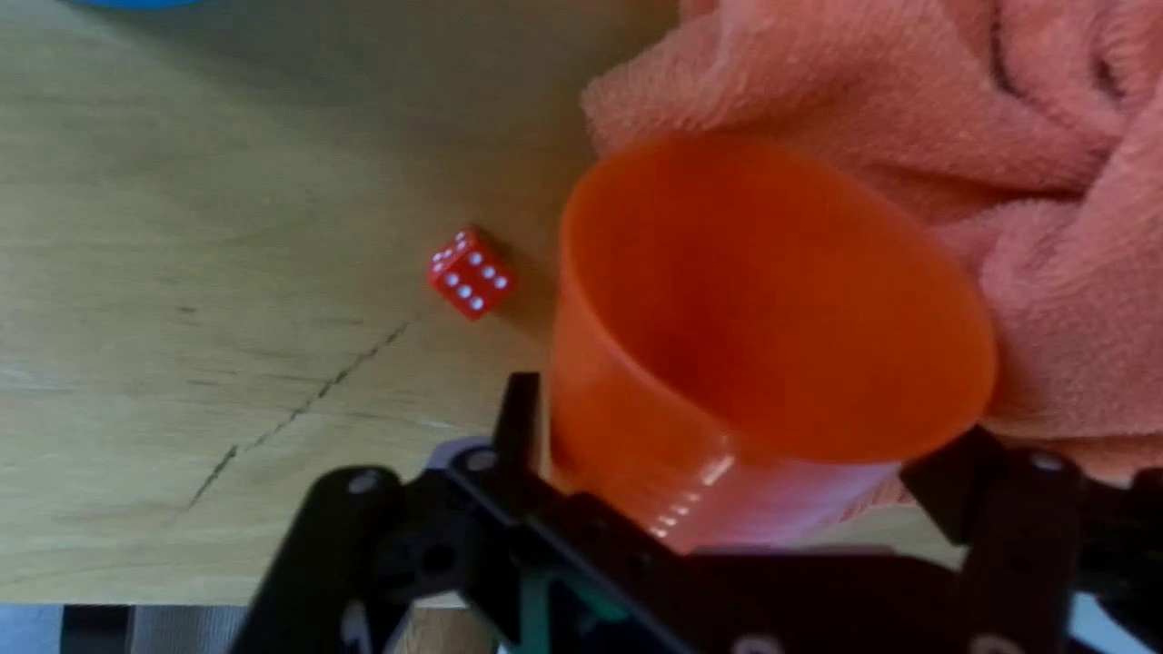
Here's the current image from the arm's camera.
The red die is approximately 1.5 centimetres in width.
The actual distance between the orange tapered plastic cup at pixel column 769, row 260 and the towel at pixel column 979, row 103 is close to 4.8 centimetres.
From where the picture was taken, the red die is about 15.1 centimetres away.
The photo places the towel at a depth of 12.5 centimetres.
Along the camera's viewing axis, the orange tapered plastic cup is 14.8 centimetres out.
